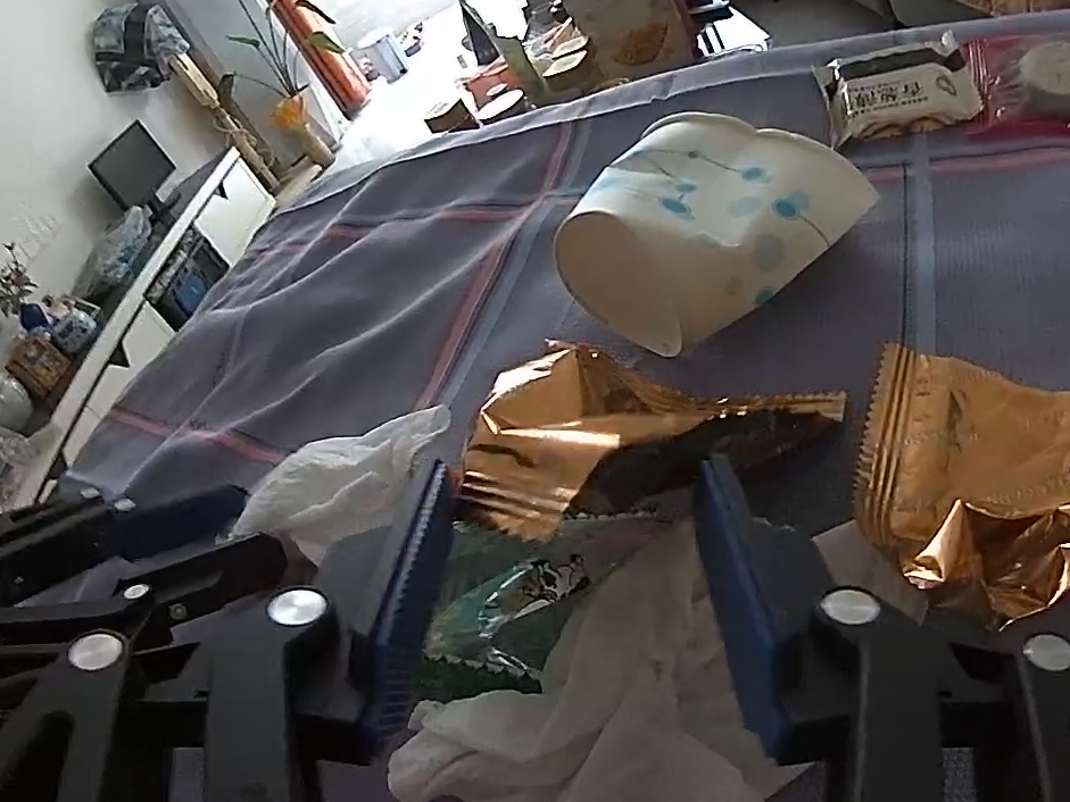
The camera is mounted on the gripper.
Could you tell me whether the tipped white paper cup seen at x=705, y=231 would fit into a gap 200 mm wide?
yes
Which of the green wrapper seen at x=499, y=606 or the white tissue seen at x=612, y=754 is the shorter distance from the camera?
the white tissue
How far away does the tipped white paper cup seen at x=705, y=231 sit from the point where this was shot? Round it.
approximately 0.19 m
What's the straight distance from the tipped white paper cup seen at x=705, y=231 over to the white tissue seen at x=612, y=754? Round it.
approximately 0.13 m
